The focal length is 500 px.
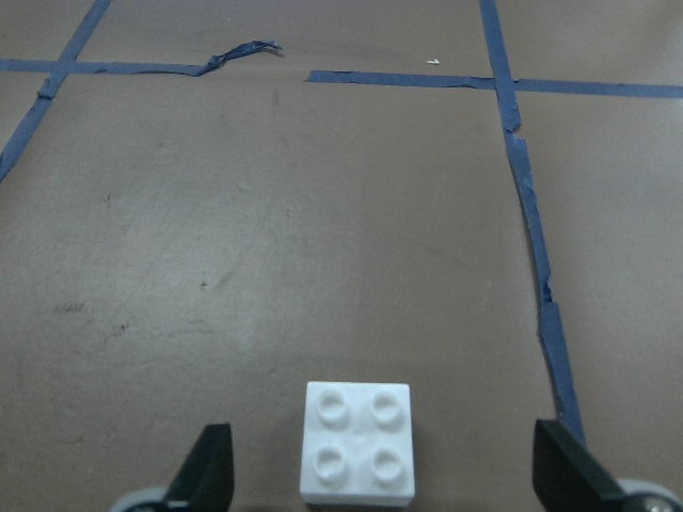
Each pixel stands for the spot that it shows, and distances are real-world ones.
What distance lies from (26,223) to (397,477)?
18.5cm

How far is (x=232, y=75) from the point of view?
0.883ft

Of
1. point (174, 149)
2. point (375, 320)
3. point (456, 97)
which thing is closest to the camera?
point (375, 320)

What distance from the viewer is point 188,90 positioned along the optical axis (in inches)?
10.30

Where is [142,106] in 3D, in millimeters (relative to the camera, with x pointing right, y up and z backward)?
(-103, 77, -254)

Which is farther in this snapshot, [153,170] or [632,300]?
[153,170]

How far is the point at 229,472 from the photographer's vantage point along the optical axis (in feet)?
0.469

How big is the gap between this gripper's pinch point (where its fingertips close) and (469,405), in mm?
33

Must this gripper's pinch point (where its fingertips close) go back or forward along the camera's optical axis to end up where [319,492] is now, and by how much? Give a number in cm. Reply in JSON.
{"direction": "back", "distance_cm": 2.5}

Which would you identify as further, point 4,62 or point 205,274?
point 4,62

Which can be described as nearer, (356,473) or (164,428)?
(356,473)

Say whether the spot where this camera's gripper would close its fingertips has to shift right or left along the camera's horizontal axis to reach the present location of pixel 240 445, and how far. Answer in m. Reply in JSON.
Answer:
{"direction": "left", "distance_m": 0.046}

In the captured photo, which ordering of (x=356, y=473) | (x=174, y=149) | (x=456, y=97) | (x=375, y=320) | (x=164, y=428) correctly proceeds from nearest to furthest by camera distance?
(x=356, y=473) → (x=164, y=428) → (x=375, y=320) → (x=174, y=149) → (x=456, y=97)

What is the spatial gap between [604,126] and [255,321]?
0.195 m

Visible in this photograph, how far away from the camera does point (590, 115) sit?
25.1 cm

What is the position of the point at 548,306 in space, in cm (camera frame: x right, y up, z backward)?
(7.8, -1.9, -19.1)

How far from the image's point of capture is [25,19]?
0.298m

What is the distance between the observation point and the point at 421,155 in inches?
9.27

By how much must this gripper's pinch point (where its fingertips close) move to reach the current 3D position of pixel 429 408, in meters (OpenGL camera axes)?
(0.018, 0.006, -0.009)

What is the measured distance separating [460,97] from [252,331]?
0.536 ft

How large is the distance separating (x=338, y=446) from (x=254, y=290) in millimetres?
75

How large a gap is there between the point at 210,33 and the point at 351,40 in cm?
8.3

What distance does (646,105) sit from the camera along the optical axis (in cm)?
25.6

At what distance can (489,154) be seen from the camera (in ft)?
0.774

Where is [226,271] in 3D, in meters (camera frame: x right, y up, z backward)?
(-0.047, -0.006, -0.199)

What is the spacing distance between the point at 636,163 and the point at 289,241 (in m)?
0.167

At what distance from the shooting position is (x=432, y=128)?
246mm
